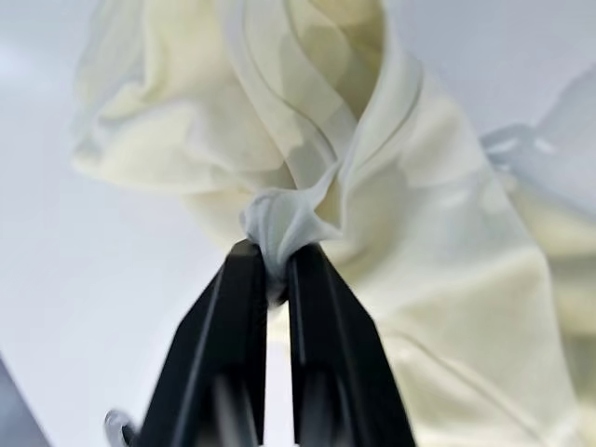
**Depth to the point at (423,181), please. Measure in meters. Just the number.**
0.115

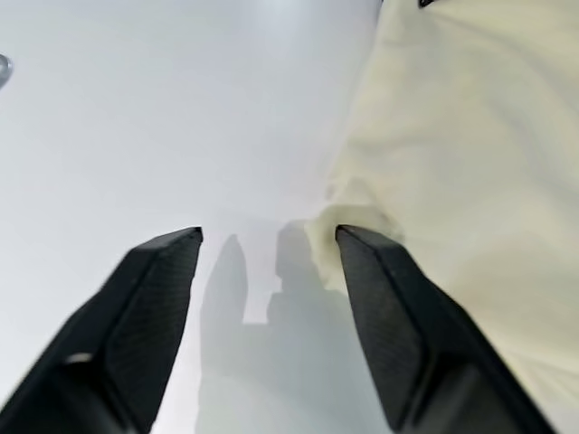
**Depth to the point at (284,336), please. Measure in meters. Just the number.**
0.114

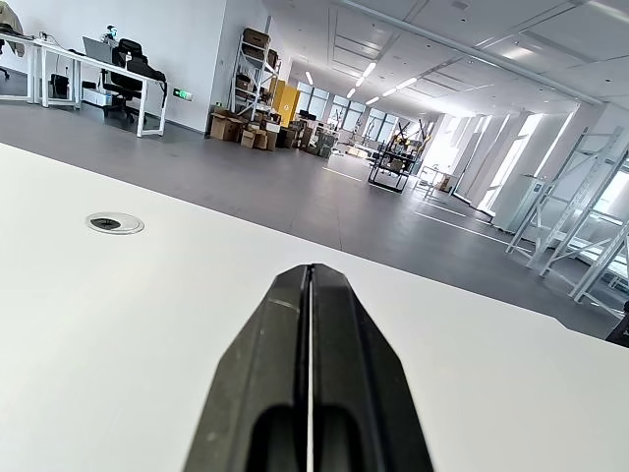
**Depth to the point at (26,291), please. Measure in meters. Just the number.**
0.224

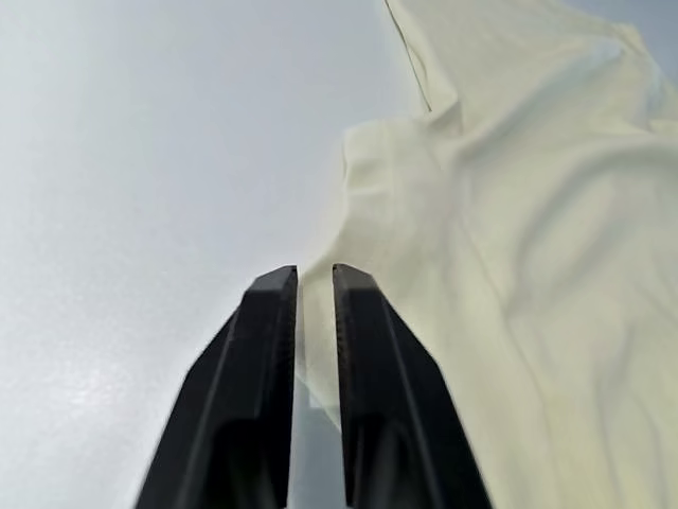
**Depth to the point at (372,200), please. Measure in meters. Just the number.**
0.143

